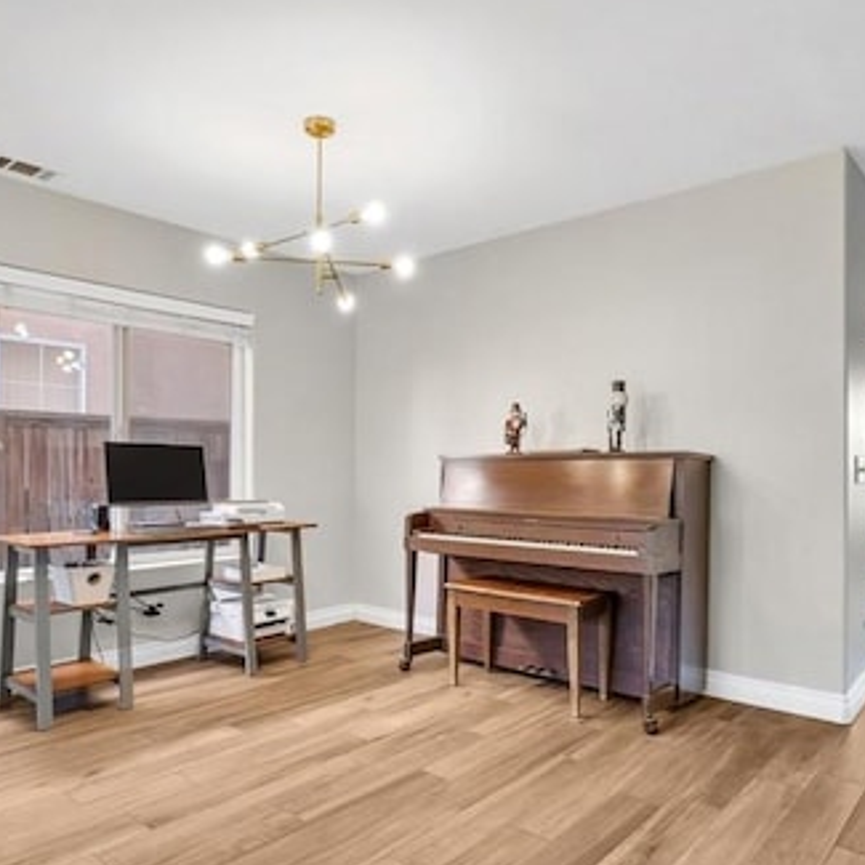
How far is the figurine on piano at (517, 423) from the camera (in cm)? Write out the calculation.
Edge pixels: (520, 402), (508, 452)
Physical size ≈ 29.8 cm
Size in pixels = √((520 − 508)² + (452 − 402)²) = 51 px
Focal length ≈ 740 px
Depth = focal length × physical size ÷ size in pixels = 740 × 29.8 ÷ 51 = 432.4 cm
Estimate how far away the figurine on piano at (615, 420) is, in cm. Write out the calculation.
Edge pixels: (619, 379), (615, 452)
Physical size ≈ 38.6 cm
Size in pixels = √((619 − 615)² + (452 − 379)²) = 73 px
Depth = focal length × physical size ÷ size in pixels = 740 × 38.6 ÷ 73 = 391.3 cm
